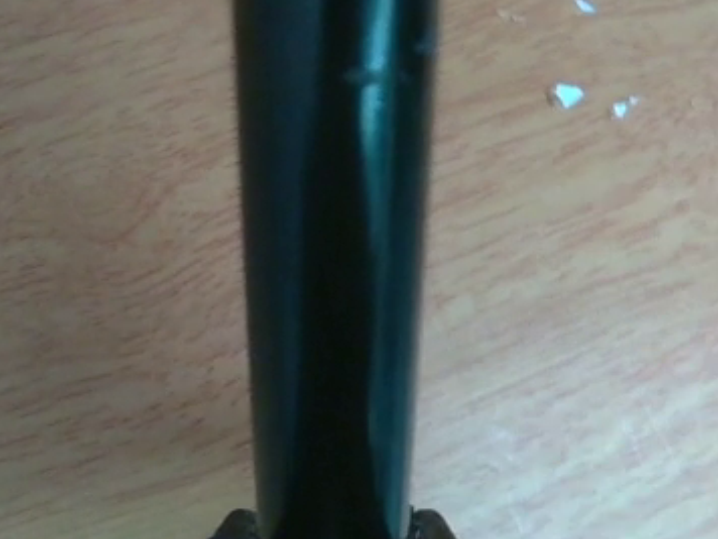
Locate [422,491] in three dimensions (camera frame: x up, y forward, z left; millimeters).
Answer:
(-33, 118, -9)

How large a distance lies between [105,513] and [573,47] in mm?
98

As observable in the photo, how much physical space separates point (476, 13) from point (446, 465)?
2.68 inches

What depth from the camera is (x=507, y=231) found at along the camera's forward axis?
121 millimetres

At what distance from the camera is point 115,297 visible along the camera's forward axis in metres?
0.110

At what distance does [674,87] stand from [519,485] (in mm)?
67

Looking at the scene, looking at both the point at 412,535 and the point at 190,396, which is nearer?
the point at 412,535

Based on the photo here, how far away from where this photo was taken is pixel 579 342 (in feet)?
0.403

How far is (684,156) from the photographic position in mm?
126

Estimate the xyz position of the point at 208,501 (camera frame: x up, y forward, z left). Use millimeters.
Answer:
(-33, 112, 22)

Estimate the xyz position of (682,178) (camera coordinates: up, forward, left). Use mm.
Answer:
(14, 126, -51)

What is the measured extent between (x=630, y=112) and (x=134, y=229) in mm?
78

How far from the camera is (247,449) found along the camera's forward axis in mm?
113

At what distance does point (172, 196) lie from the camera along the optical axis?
11.1 centimetres

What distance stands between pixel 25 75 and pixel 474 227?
68mm

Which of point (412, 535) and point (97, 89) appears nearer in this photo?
point (412, 535)

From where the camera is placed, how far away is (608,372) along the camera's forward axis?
124 mm

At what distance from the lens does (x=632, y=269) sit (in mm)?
124

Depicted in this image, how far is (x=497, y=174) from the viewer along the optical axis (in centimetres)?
12.0
